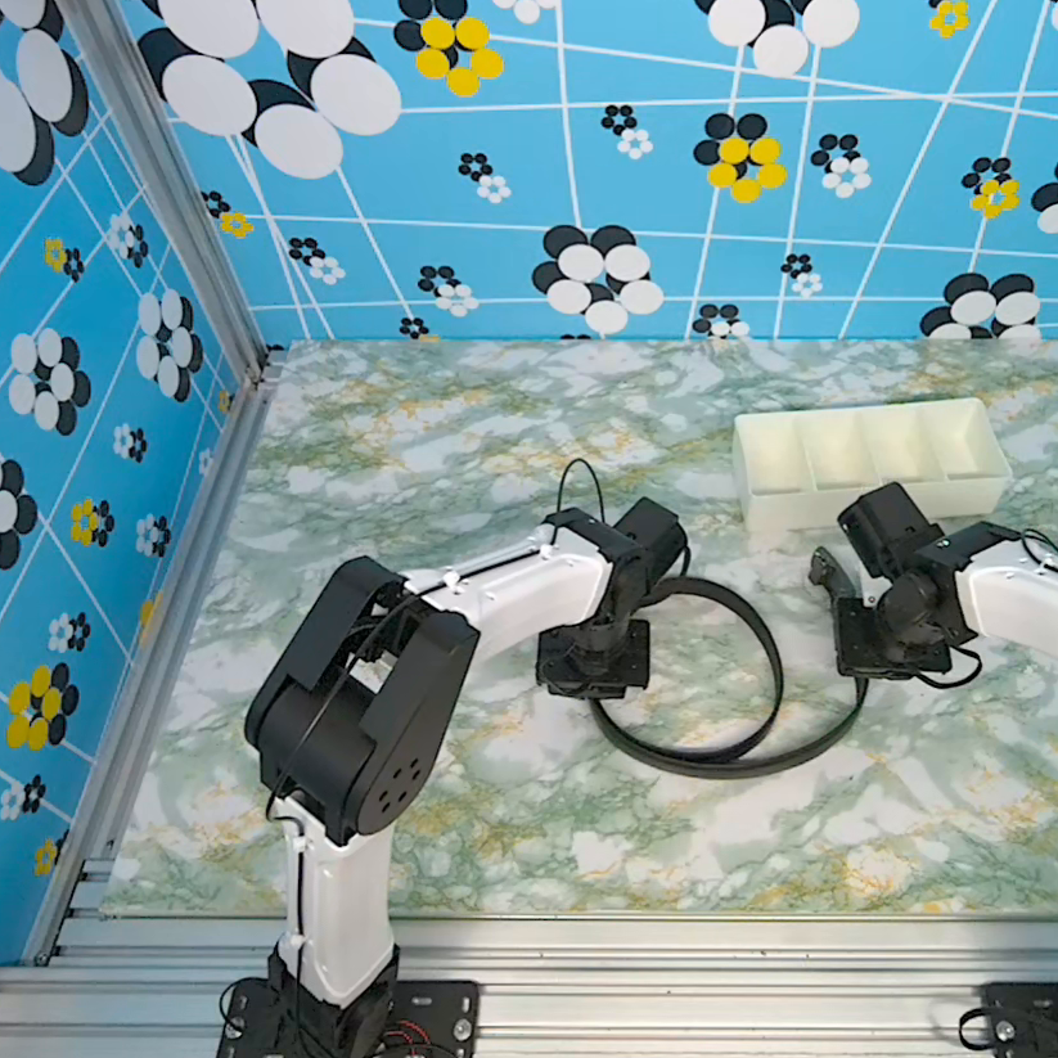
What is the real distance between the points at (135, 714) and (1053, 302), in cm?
116.4
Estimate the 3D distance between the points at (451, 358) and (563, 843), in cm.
63.3
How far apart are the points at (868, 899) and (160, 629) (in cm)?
78.4
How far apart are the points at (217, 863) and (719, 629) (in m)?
0.511
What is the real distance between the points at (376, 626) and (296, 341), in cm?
79.9
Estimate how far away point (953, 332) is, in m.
1.243
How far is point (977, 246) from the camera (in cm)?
114.0
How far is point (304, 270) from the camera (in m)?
1.173
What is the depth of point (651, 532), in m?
0.795
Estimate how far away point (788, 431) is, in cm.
110.4
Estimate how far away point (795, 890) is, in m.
0.826
